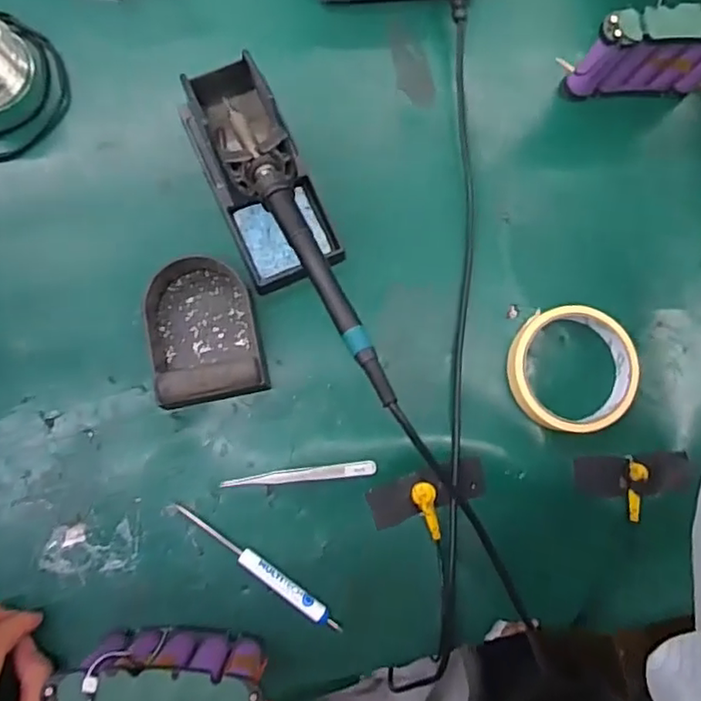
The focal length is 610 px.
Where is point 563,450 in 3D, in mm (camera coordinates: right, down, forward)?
(156, 73, 443)

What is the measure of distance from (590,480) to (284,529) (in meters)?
0.22

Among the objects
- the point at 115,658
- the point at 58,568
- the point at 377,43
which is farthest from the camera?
the point at 377,43

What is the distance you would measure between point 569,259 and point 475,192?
0.09 m

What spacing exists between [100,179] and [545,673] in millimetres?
481

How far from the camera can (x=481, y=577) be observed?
0.43 metres

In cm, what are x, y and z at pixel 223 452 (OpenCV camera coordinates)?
(-9.0, 7.2, 43.1)

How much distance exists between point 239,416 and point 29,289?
0.18 metres

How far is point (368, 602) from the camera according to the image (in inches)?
16.74

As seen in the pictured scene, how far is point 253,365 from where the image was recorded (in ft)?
1.33

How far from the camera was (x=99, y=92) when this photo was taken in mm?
458

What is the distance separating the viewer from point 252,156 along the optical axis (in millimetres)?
388

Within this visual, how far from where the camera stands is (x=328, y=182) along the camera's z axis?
0.51m

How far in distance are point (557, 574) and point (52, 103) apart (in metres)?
0.51

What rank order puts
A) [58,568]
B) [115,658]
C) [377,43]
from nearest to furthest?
[115,658] < [58,568] < [377,43]

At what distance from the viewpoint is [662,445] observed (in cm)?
44.3

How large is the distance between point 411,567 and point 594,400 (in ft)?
0.59

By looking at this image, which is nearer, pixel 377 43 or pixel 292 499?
pixel 292 499

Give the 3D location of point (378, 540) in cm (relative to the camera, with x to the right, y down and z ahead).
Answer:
(2.0, 13.5, 43.1)

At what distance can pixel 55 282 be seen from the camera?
1.438 feet

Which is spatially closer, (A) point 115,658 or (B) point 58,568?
(A) point 115,658

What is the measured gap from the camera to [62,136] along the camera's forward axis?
1.499 ft
